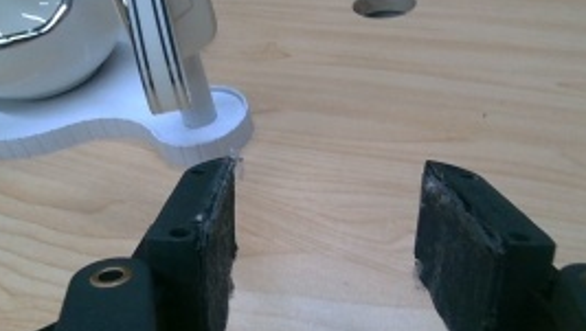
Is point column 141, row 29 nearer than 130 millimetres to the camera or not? No
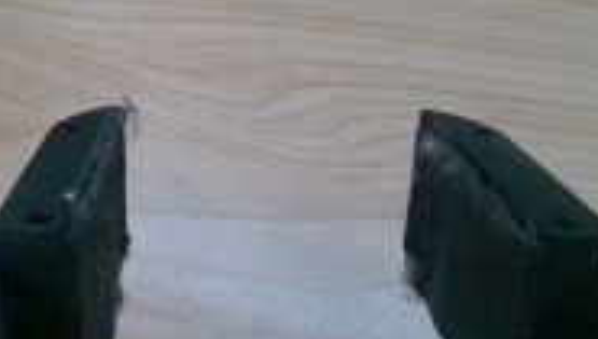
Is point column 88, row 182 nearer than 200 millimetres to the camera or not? Yes
